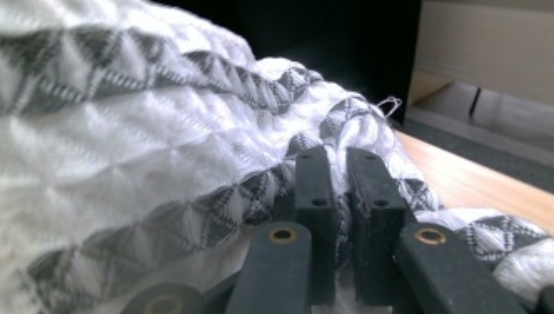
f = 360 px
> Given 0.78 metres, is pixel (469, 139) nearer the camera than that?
No.
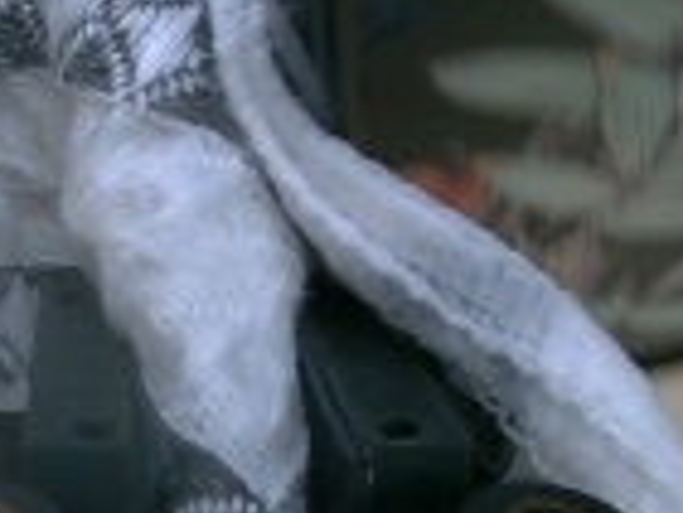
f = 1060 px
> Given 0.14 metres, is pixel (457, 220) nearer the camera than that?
Yes.
